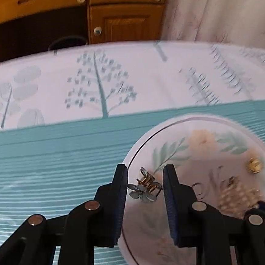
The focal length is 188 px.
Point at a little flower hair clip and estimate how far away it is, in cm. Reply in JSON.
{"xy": [146, 186], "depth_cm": 15.9}
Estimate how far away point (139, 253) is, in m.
0.125
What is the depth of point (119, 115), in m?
0.201
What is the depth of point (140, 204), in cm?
15.0
